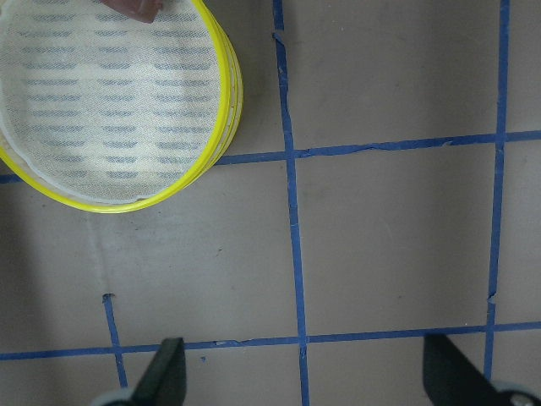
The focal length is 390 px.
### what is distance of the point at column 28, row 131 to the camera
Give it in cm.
36.3

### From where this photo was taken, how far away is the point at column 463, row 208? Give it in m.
0.459

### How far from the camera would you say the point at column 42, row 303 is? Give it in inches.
20.0

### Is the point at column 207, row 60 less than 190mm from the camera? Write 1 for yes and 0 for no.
0

